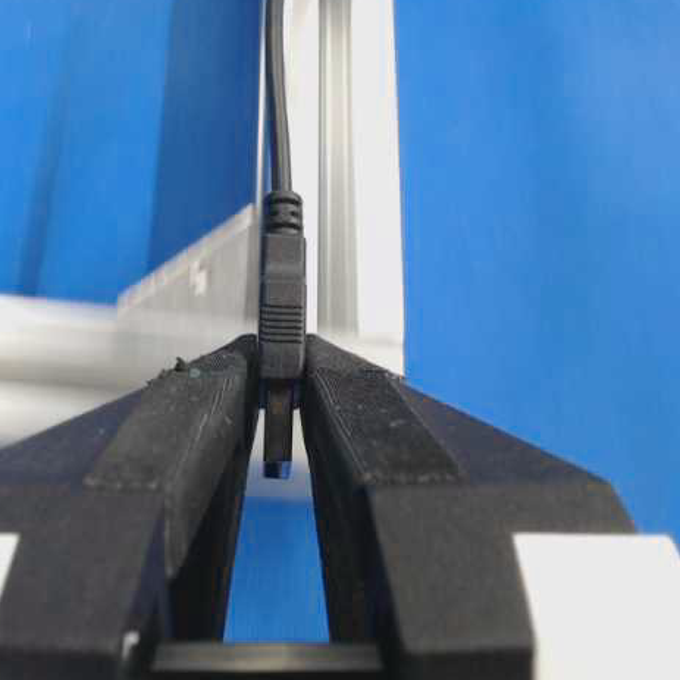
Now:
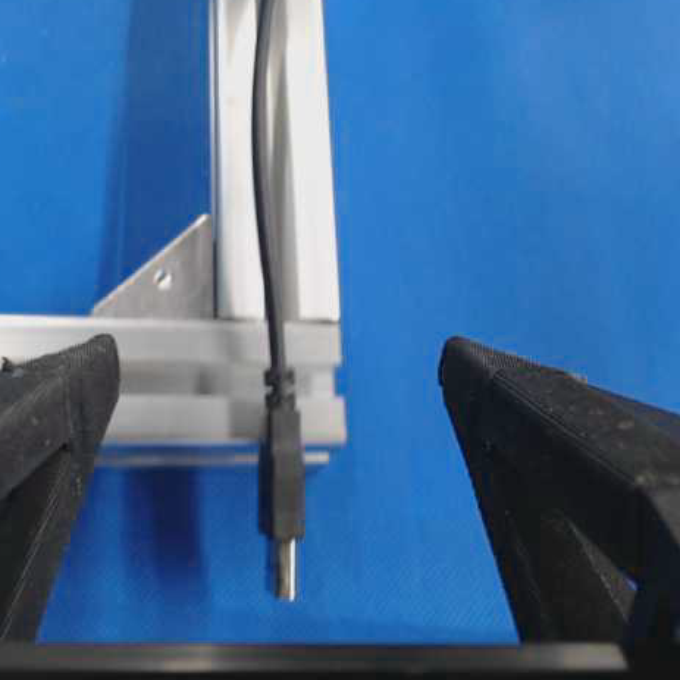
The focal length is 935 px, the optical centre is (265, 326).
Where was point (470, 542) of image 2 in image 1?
hidden
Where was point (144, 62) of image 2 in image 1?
[192, 57]
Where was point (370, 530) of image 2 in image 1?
hidden
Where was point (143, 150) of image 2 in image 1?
[185, 146]
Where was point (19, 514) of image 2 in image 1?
on the gripper
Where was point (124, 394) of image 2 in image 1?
hidden
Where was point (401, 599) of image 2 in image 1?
hidden
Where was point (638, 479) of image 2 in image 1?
on the gripper
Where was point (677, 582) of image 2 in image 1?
on the gripper
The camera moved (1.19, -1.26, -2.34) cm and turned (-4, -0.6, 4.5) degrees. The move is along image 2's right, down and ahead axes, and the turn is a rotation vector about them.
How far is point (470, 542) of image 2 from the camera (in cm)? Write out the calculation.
In image 1: hidden, so can't triangulate
Estimated depth ≈ 23.9 cm
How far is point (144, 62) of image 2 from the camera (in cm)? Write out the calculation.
In image 1: (192, 57)
Lens distortion: small
Corrected for the turn = (192, 57) rotated by (4, 0.6, -4.5) degrees = (176, -9)
Disparity in y = -9 - 62 = -71 px
Pixels from centre = -9 - 326 = -335 px
Depth = (focal length · move down - pixels from centre · move ahead) / disparity = (935 · (-1.26) - (-335) · (-2.34)) / (-71) = (-1178.1 - 783.9) / (-71) = -1962 / (-71) = 27.6 cm
